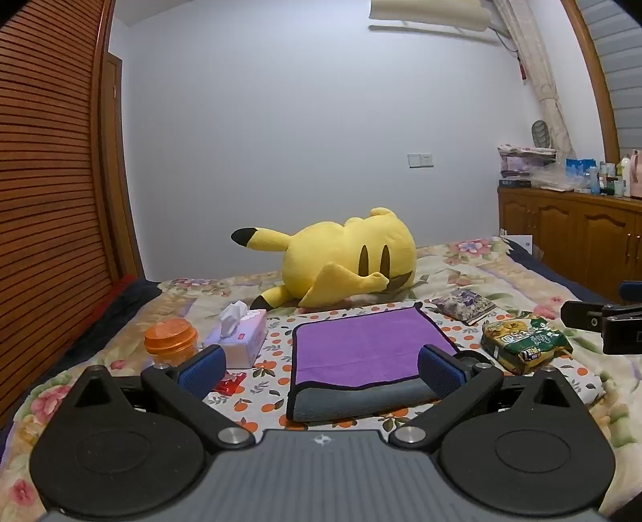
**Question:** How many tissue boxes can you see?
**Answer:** One

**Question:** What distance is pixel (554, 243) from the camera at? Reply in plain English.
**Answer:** The distance from the camera to pixel (554, 243) is 1.303 m.

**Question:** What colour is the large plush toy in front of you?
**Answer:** Yellow, with black ear tips

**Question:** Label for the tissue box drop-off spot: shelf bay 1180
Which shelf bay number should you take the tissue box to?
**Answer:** The tissue box should go to shelf bay 1180.

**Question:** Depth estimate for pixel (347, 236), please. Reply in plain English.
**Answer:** From where the picture was taken, pixel (347, 236) is about 0.824 m away.

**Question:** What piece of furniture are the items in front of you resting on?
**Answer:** A bed

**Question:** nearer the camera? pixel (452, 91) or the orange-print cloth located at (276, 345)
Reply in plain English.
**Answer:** Of pixel (452, 91) and the orange-print cloth located at (276, 345), the lower depth value goes to the orange-print cloth located at (276, 345).

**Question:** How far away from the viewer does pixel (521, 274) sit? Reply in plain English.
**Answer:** Pixel (521, 274) has a depth from the camera of 0.829 m.

